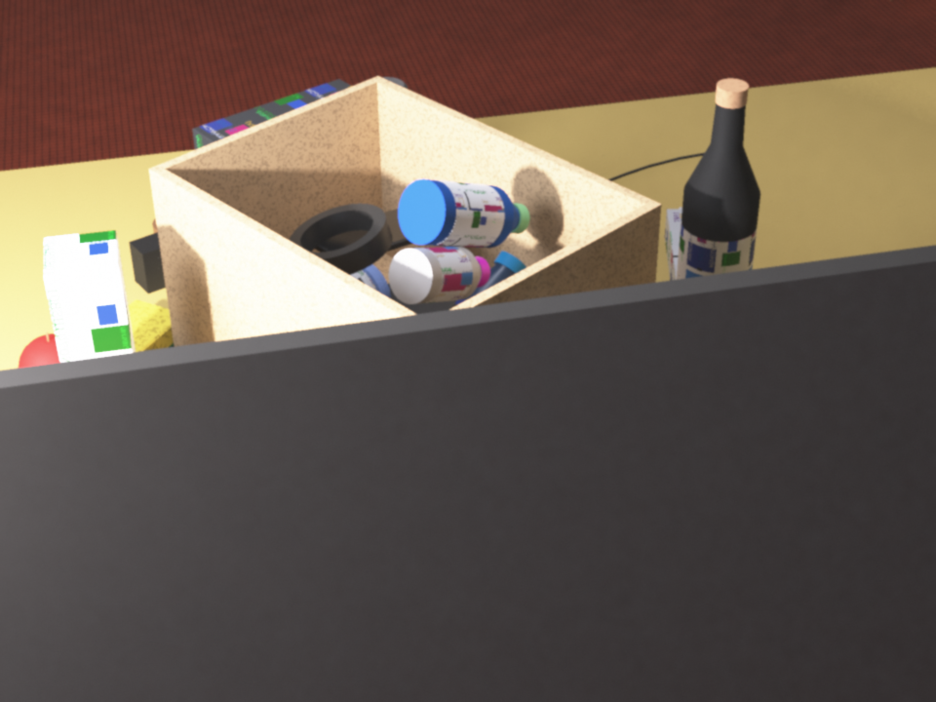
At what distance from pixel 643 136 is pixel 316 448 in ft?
3.623

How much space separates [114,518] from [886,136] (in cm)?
133.0

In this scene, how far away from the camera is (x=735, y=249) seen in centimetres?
152.9

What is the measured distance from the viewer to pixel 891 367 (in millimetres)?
1121

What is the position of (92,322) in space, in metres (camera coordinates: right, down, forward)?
(-0.346, -0.026, 1.417)

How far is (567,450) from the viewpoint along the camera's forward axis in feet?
3.593

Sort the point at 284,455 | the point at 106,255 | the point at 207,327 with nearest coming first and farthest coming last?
the point at 284,455
the point at 106,255
the point at 207,327

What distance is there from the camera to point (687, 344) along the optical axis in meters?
1.065

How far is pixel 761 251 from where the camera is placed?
5.893 feet

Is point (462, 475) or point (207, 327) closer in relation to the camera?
point (462, 475)

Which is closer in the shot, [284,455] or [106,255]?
[284,455]

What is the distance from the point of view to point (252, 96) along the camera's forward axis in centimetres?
407.6

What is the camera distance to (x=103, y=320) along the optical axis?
1.419 m

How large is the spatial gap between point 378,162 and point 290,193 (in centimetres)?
12.6

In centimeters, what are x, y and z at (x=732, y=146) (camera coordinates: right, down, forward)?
(25.6, -19.7, 148.7)

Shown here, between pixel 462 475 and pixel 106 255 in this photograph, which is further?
pixel 106 255

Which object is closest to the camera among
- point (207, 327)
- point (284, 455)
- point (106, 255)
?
point (284, 455)

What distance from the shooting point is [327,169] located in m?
1.668

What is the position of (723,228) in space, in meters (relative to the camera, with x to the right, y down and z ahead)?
(0.252, -0.120, 1.514)

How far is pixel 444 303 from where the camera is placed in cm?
164.2

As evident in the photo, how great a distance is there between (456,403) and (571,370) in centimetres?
8.2

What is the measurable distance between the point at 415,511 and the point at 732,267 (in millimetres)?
574

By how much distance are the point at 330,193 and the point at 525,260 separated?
23.8cm
